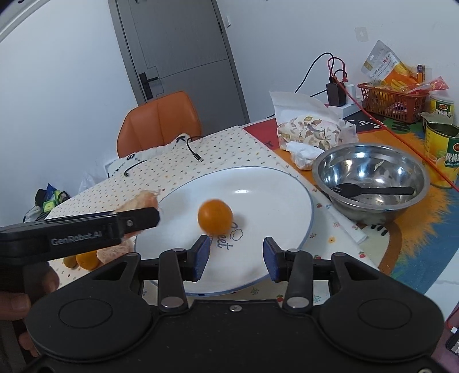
the small orange at <214, 214>, width
No need to be exact. ~4 cm
From the camera's point of view, which is nearer: the small orange at <214, 214> or the white plate? The small orange
Estimate depth: the bowl at <364, 165>. No need to be exact. ~25 cm
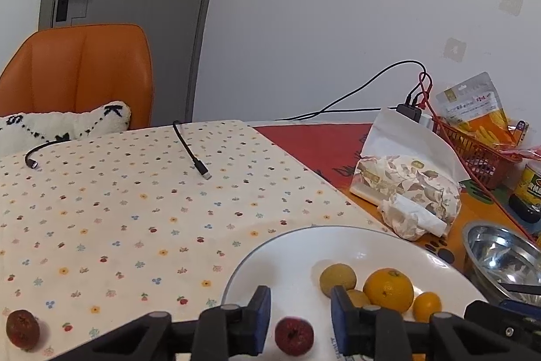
From the camera's point of view, which is nearer: the metal bowl at <498, 256> or the white bowl at <290, 262>? The white bowl
Estimate depth: the small orange fruit at <388, 288>. No need to be exact. ~23 cm
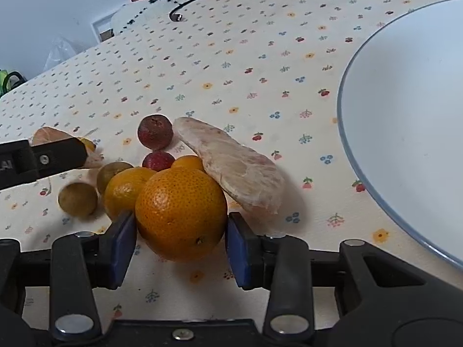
From the camera's point of view, which is nearer: the white plate or the orange at <181, 206>? The orange
